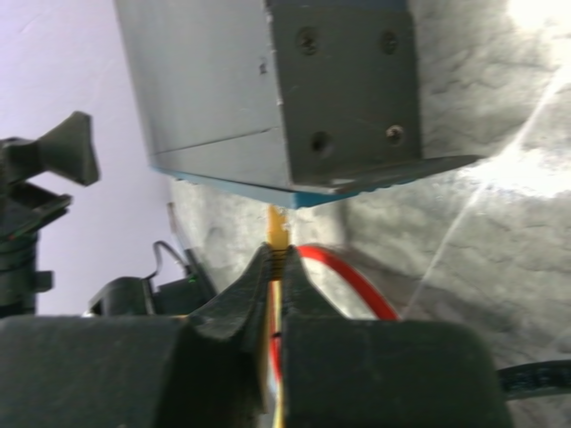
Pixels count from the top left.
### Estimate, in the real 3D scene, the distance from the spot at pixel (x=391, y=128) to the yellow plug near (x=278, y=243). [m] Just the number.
0.066

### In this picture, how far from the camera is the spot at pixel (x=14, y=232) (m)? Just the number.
0.286

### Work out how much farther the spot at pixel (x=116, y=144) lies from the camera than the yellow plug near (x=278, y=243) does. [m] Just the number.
0.544

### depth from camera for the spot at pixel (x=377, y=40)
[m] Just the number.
0.090

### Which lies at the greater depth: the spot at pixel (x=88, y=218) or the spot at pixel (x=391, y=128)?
spot at pixel (x=88, y=218)

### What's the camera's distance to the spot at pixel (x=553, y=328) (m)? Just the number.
0.079

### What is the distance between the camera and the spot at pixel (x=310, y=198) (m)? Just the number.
0.089

